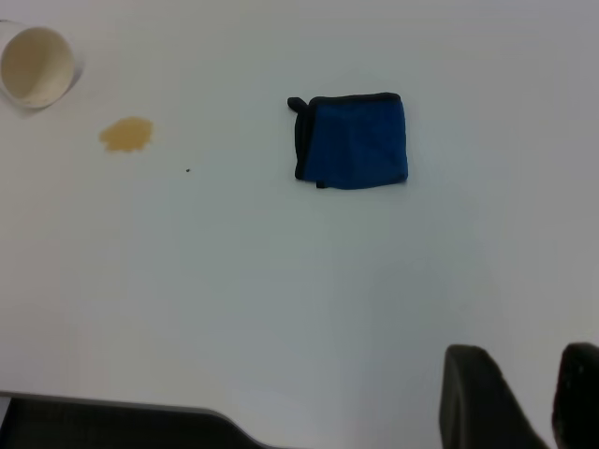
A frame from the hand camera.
the surface at column 92, row 20 depth estimate (centimeters)	70.8
closest between the surface at column 189, row 397 and the surface at column 131, row 216	surface at column 189, row 397
lens-to-surface at column 105, row 380 distance (centimeters)	48.7
the surface at column 226, row 216 distance from viewpoint (centimeters)	56.2
distance the surface at column 105, row 380 to the surface at column 92, row 20 (centimeters)	45.4
dist the surface at column 226, row 216 to the surface at column 102, row 183 (centimeters)	13.6
